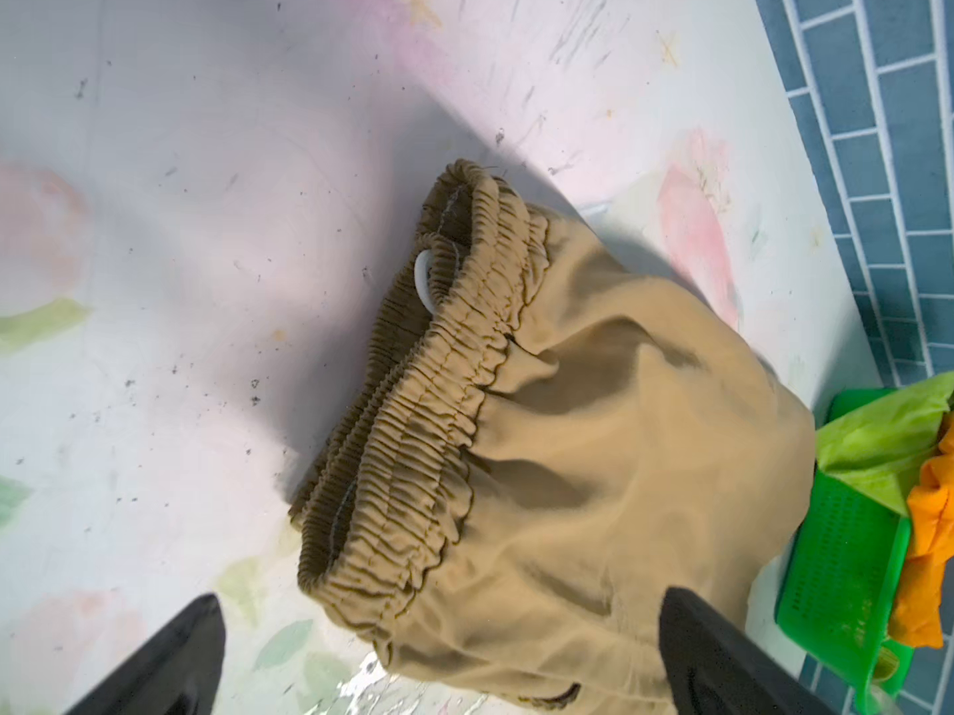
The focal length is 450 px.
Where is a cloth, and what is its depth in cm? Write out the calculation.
Position in the image: (566, 460)
Edge pixels: (437, 680), (659, 278)
Size in the image = sqrt((659 - 437)^2 + (680 - 278)^2) = 459 px
True size: about 21.2 cm
Distance = focal length * true size / size in the image = 450 * 21.2 / 459 = 20.8 cm
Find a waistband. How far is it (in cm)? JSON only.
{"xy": [379, 510], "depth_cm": 15.2}
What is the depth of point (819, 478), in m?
0.548
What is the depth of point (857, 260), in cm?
55.9
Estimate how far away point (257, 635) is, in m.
0.194
